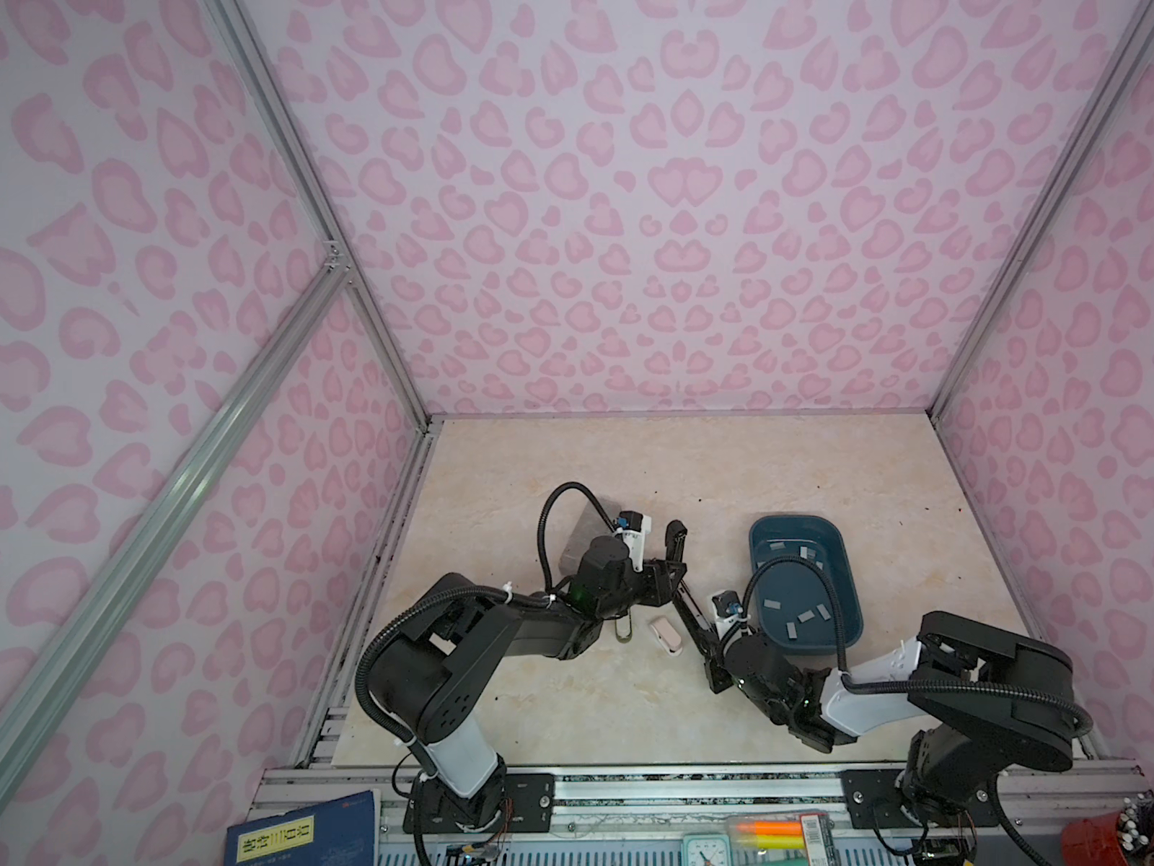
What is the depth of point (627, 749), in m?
0.805
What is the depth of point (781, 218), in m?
0.942
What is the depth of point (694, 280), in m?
1.023
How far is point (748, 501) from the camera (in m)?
1.084
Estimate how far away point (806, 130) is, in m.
0.838
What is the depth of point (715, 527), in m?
1.043
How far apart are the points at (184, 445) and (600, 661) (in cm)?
63.7
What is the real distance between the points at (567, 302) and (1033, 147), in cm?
80.9
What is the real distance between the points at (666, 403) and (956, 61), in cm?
76.1
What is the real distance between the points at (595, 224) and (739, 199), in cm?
25.1
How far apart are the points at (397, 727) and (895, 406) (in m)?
1.183
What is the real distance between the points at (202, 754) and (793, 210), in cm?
116.4
